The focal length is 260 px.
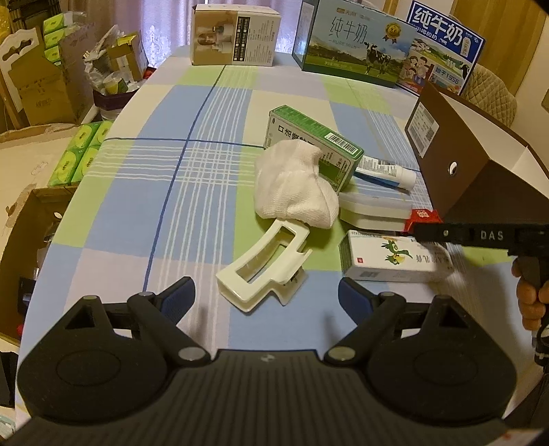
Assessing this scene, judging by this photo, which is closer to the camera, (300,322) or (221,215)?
(300,322)

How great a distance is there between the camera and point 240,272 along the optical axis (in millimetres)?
188

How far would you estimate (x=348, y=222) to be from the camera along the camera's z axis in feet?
0.797

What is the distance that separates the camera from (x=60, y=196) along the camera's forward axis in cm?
43.6

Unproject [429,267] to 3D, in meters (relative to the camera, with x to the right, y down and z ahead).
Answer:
(0.158, 0.048, 0.213)

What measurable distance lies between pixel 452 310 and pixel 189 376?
92 millimetres

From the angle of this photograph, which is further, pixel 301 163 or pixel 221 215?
pixel 221 215

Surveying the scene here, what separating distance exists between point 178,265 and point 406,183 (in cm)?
29.3

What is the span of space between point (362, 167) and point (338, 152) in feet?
0.257

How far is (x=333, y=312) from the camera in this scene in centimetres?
20.4

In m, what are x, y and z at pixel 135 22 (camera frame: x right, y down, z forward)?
(-0.779, -1.156, 1.022)

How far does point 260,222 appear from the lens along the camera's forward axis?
25.2cm

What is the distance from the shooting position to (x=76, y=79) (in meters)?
0.714

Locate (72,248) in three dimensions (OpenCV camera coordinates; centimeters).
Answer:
(-19.1, 2.9, 19.7)

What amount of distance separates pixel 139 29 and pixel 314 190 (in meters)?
1.606

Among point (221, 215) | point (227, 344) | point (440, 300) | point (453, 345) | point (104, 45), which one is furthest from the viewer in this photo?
point (104, 45)

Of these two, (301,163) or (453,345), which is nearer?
(453,345)

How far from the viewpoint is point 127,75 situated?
2.601ft

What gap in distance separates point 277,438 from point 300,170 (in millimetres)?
206

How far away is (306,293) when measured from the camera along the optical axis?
8.34 inches

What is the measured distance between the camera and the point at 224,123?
13.74 inches

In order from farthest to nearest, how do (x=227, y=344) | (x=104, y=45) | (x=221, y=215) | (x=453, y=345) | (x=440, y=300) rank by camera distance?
(x=104, y=45) → (x=221, y=215) → (x=227, y=344) → (x=440, y=300) → (x=453, y=345)

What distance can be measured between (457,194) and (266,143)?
0.254 m
